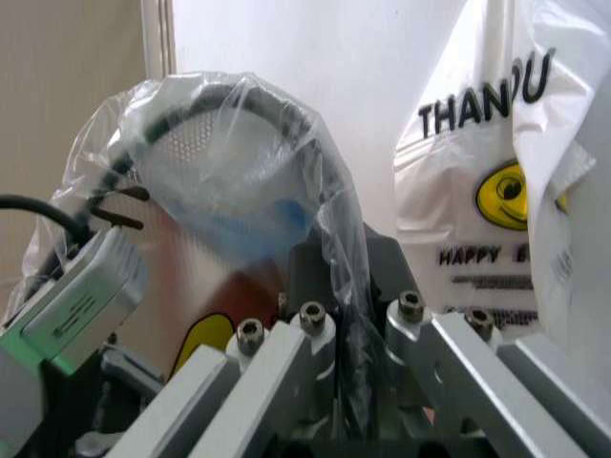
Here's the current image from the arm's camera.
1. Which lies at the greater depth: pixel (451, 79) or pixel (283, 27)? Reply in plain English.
pixel (283, 27)
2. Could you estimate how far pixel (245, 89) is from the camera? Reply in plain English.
Around 0.134 m.
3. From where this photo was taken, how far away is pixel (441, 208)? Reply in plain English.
0.403 m, roughly.
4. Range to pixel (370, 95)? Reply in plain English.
Roughly 0.474 m.
